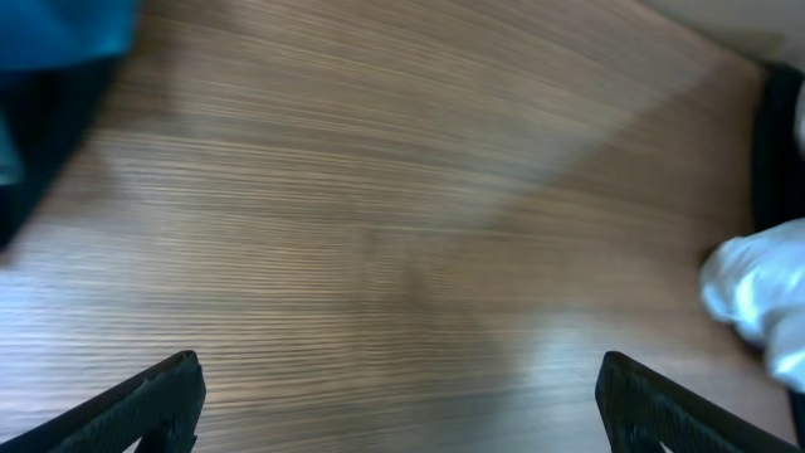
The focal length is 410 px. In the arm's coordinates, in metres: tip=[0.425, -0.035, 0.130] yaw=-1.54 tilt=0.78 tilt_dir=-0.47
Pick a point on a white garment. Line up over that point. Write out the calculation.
White garment: pixel (752, 271)
Where the gripper would land: (288, 337)
Offset right in the image ~ 0.410 m
Offset up in the image ~ 0.052 m
Image right, in the arm's axes = (cos(yaw), sin(yaw)) = (cos(-1.54), sin(-1.54)) = (0.031, -1.000)
Image up, in the arm's axes = (-sin(yaw), cos(yaw)) = (1.000, 0.031)
Move = offset right * image right + offset up * image up = 0.410 * (0.031, -1.000) + 0.052 * (1.000, 0.031) = (0.065, -0.408) m
Target = tip + move = (0.425, -0.035) + (0.065, -0.408) = (0.490, -0.443) m
Length of the move = sqrt(0.065**2 + (-0.408)**2) = 0.413 m
Lined up to begin with (within 0.02 m)? 0.413 >= 0.02, so no
